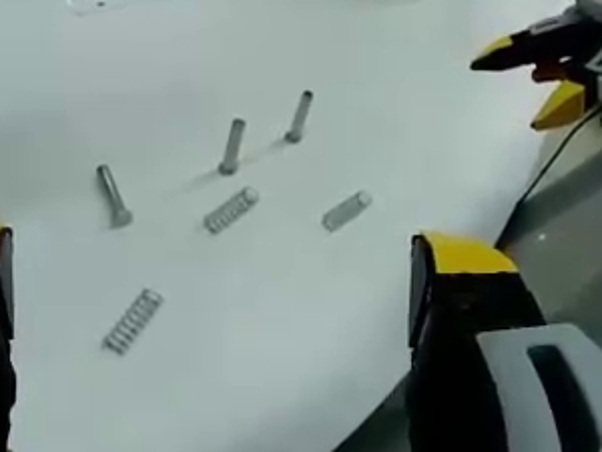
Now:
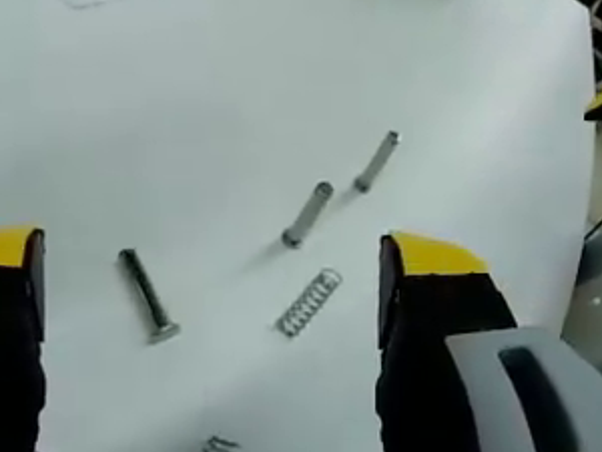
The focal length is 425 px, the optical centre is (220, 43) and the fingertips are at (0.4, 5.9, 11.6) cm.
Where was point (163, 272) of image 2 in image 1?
[125, 183]
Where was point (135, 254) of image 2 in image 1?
[108, 168]
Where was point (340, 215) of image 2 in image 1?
[269, 156]
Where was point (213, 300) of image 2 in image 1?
[160, 204]
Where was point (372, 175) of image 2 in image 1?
[299, 129]
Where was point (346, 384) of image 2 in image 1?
[254, 272]
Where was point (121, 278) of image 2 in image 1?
[95, 185]
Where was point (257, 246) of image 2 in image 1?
[199, 172]
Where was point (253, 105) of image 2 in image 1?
[214, 80]
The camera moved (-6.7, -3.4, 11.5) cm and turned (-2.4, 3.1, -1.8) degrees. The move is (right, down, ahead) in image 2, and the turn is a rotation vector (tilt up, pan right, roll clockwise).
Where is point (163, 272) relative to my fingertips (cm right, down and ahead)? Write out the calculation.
Same point in image 1: (125, 183)
Lens distortion: too large to triangulate
Depth ≈ 22.6 cm
Right of the camera ≈ -3.4 cm
Down from the camera ≈ 13.7 cm
From the fingertips = (right, down, depth) - fingertips = (-3.4, 13.7, 22.6) - (0.4, 5.9, 11.6) = (-3.8, 7.8, 11.0) cm
Is that point where the fingertips would close? no
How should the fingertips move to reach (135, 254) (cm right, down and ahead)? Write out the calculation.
Same point in image 1: (108, 168)
Lens distortion: too large to triangulate
Depth ≈ 22.5 cm
Right of the camera ≈ -5.0 cm
Down from the camera ≈ 12.4 cm
From the fingertips = (right, down, depth) - fingertips = (-5.0, 12.4, 22.5) - (0.4, 5.9, 11.6) = (-5.4, 6.5, 10.9) cm
Is that point where the fingertips would close? no
